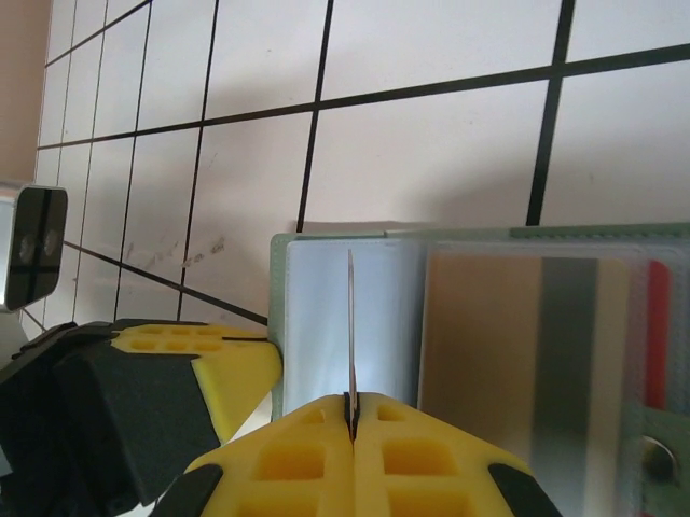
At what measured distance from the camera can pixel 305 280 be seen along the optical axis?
170 mm

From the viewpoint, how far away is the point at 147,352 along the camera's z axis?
0.505 ft

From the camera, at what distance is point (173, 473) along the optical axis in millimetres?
154

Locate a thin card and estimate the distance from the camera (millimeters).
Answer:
[350, 312], 155 millimeters

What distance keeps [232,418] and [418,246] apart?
0.309 feet

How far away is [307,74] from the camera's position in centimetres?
19.1

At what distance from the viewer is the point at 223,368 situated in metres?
0.16

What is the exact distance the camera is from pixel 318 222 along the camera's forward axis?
18.1cm

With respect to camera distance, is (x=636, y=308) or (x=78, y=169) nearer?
(x=636, y=308)

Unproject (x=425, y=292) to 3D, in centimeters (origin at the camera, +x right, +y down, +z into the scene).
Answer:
(2.6, 1.0, 13.9)

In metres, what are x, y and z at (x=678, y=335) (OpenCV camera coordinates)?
(0.076, 0.016, 0.095)

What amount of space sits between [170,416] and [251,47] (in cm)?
18.3

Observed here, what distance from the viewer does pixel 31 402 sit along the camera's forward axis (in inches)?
5.35

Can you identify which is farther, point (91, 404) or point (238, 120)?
point (238, 120)

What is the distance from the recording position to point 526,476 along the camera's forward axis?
6.0 centimetres

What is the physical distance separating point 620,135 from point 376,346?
0.10m

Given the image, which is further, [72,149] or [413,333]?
[72,149]

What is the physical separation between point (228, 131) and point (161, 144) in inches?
3.30
